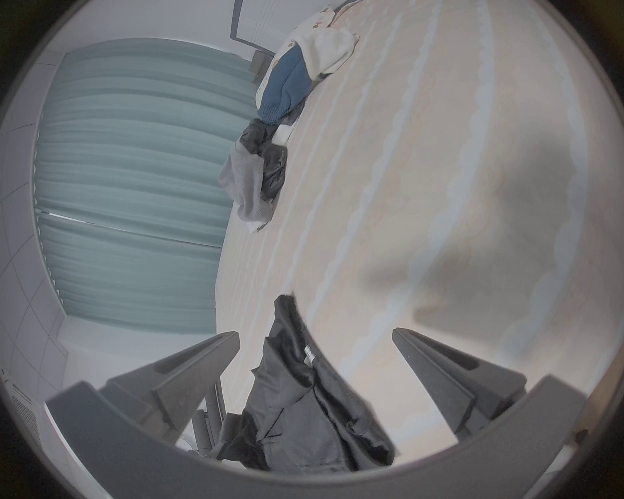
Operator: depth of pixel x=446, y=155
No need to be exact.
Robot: I'd estimate 9 cm.
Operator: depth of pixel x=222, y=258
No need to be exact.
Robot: I'd estimate 123 cm.
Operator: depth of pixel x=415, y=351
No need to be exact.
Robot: I'd estimate 6 cm.
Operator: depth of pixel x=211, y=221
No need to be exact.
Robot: I'd estimate 143 cm.
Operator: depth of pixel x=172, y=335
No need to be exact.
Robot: I'd estimate 187 cm.
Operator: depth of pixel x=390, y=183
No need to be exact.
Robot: I'd estimate 13 cm.
